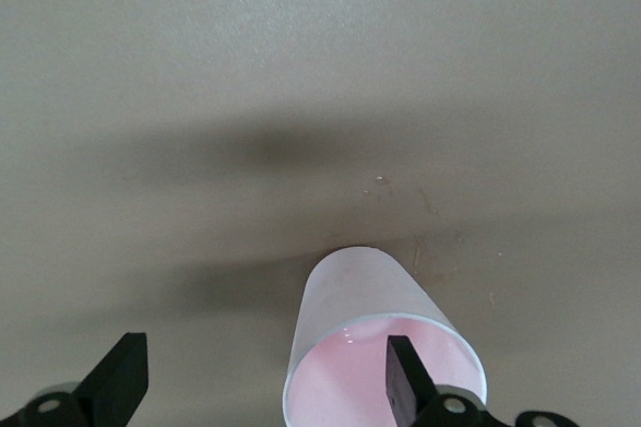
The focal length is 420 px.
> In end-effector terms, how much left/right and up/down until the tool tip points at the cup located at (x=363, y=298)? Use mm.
right 36 mm and up 20 mm
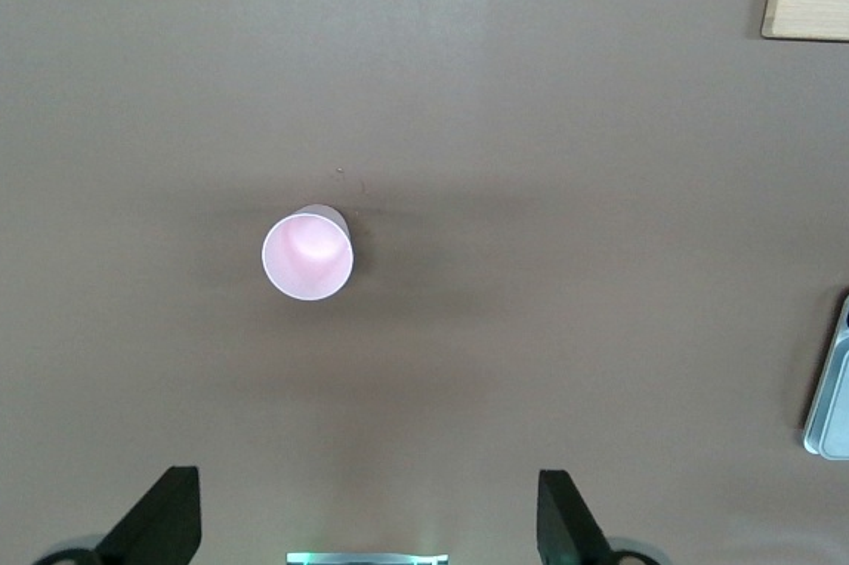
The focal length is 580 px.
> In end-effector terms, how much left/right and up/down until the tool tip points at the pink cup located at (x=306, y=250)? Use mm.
left 88 mm and up 42 mm
